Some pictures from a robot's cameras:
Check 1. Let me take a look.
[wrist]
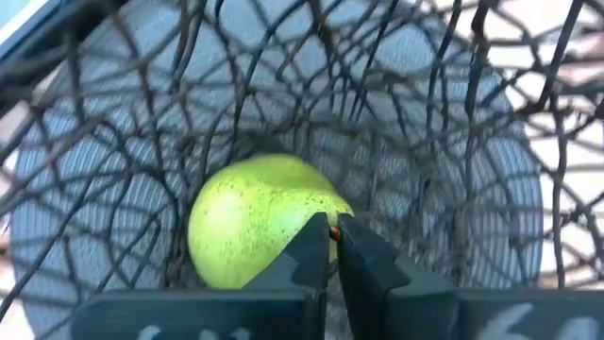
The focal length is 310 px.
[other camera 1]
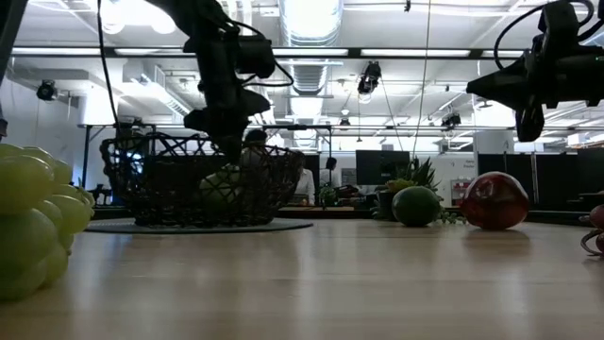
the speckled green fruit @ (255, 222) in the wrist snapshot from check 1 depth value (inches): 4.7
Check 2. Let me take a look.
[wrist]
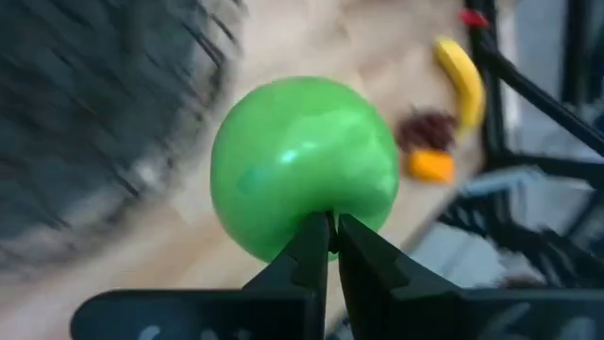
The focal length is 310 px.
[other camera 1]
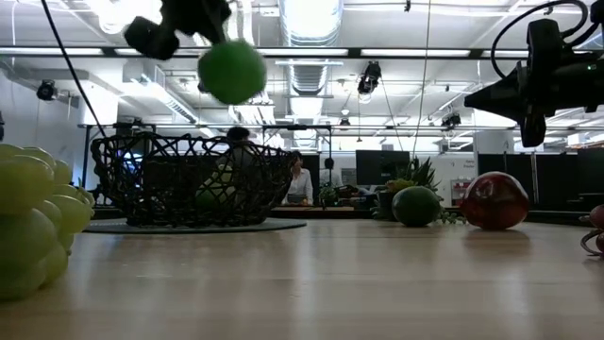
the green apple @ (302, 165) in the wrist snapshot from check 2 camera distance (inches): 4.0
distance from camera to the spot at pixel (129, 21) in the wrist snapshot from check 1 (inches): 8.2
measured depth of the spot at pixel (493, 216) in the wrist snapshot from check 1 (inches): 8.6
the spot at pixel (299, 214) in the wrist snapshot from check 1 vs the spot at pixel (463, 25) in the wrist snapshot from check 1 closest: spot at pixel (299, 214) in the wrist snapshot from check 1
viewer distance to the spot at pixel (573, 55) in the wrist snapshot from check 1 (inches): 8.2
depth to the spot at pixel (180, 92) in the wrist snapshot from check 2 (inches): 11.3
